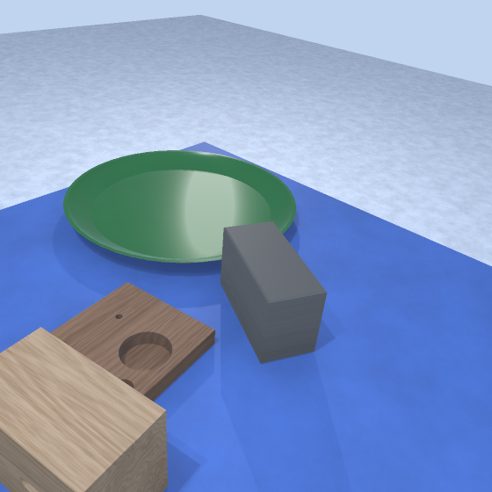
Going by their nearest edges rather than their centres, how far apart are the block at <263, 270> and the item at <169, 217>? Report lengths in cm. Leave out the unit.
1.1
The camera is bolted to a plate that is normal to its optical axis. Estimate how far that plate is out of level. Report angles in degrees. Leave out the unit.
56
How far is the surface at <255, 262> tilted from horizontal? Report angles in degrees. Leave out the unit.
0
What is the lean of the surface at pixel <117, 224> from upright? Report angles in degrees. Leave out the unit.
90
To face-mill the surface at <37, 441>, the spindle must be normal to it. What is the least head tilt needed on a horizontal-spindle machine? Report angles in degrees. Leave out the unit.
90
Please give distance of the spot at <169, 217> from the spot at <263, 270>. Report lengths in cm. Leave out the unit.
19.7
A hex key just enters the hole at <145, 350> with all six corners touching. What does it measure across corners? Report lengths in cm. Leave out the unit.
3.9
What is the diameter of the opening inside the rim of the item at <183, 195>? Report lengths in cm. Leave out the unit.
24.6
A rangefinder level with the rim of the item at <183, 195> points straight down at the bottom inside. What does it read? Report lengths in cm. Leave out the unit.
1.5
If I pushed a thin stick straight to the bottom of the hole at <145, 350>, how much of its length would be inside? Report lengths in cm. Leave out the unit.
1.3
